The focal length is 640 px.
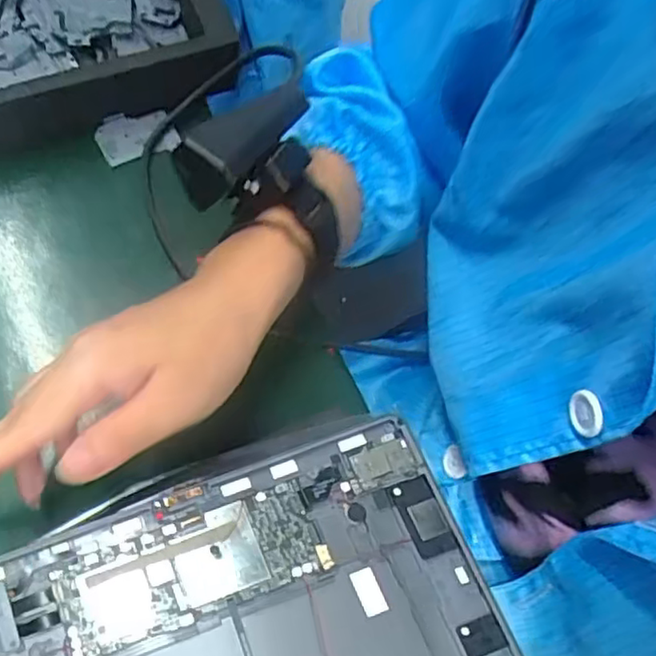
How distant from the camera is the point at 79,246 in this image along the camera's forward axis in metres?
0.37

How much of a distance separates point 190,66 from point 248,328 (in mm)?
220

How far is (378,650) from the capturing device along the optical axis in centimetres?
27.5

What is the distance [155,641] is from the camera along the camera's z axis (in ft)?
0.84

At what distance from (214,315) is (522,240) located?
148 millimetres

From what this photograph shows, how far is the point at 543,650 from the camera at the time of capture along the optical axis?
32.6cm

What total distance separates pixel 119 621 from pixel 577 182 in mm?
264

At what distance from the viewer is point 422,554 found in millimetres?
298

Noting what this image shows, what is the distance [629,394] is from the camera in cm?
26.6

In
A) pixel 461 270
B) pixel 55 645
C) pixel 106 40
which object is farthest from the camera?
pixel 106 40

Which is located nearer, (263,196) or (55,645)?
(55,645)

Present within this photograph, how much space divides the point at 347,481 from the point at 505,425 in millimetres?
81

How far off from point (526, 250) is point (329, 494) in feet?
0.47

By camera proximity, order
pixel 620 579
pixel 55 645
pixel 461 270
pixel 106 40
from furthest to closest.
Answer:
pixel 106 40 → pixel 461 270 → pixel 620 579 → pixel 55 645

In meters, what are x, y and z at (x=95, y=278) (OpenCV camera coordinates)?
(-0.140, -0.028, 0.369)

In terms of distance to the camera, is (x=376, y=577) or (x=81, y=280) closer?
(x=376, y=577)

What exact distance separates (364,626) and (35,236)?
28.4 centimetres

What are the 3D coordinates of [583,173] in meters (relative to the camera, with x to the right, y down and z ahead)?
(0.095, -0.056, 0.283)

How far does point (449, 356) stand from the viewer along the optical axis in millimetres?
356

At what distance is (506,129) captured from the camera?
0.31 metres

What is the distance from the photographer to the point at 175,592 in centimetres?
26.6

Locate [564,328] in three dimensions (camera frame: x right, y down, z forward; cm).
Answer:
(9.8, 0.4, 30.0)

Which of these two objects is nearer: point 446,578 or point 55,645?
point 55,645
